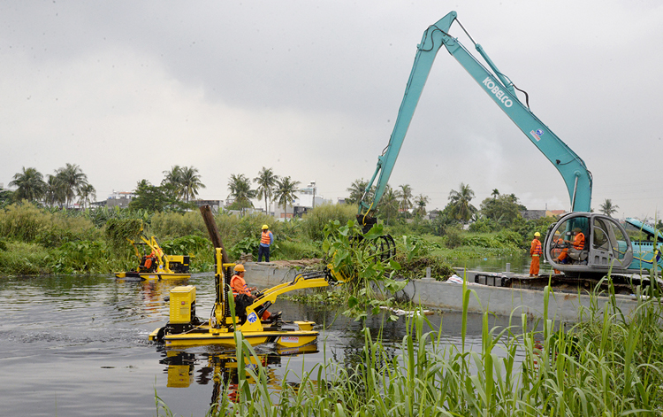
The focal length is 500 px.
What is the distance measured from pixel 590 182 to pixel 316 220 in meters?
20.1

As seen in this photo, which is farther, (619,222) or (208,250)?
(208,250)

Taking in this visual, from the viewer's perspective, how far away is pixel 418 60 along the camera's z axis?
14297mm

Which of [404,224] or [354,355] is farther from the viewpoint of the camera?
[404,224]

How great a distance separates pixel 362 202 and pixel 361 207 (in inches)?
6.7

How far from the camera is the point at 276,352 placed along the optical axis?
29.5 feet

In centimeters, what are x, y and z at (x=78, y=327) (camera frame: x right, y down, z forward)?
(-564, 264, 1120)

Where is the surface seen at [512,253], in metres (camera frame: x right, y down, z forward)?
(16.76, 4.18, 46.69)

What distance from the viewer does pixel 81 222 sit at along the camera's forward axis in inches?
1168

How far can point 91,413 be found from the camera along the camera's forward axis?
20.7 feet

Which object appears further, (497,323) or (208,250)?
(208,250)

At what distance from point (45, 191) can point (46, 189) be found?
1.20m

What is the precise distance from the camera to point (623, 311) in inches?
437

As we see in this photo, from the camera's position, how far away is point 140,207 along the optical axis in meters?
55.3

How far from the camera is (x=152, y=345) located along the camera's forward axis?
966 cm

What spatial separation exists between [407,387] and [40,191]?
80619 mm

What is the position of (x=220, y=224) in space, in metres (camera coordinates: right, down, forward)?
(-7.27, 1.04, 32.97)

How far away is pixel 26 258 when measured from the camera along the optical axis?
22.3m

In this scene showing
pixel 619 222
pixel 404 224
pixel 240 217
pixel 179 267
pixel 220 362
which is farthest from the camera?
pixel 404 224

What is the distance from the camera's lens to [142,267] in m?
20.7

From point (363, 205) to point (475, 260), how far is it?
23.0 meters

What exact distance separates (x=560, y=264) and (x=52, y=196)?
8193cm

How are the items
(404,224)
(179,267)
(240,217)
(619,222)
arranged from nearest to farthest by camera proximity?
(619,222)
(179,267)
(240,217)
(404,224)
